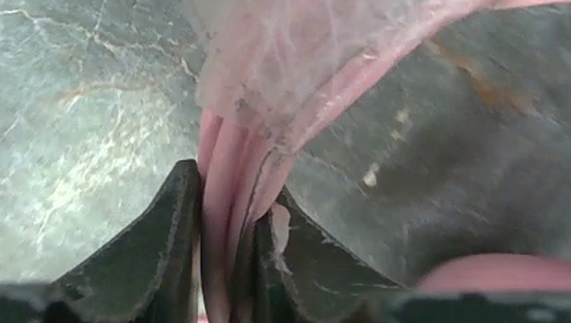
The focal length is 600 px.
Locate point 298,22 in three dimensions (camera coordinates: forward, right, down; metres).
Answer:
(0.105, 0.002, -0.024)

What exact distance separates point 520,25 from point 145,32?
0.399 ft

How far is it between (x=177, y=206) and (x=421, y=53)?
115 mm

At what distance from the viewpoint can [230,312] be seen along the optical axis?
4.72 inches

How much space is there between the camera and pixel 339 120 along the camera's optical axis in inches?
7.87

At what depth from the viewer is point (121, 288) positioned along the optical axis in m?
0.076

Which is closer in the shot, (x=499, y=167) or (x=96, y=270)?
(x=96, y=270)

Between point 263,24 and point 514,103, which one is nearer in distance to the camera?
point 263,24

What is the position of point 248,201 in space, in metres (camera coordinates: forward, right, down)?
(0.111, -0.007, 0.007)

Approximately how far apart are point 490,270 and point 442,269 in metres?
0.021

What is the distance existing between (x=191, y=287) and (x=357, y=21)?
52 millimetres

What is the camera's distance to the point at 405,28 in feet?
0.326

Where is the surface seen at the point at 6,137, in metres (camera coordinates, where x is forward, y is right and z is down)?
(0.172, -0.083, -0.007)

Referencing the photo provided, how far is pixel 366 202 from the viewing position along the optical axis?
0.219 metres

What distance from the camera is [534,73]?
211 millimetres

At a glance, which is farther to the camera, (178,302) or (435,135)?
(435,135)

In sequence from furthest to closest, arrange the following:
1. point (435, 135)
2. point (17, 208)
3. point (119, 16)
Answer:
point (435, 135) → point (17, 208) → point (119, 16)

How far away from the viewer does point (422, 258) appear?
0.239m

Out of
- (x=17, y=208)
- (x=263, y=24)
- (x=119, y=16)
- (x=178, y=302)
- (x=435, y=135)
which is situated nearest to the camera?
(x=178, y=302)

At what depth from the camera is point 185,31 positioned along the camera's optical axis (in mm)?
171

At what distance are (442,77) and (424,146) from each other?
2.6cm

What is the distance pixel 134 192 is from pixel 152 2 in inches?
2.47

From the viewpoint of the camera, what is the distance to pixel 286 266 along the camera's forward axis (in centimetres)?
8.8
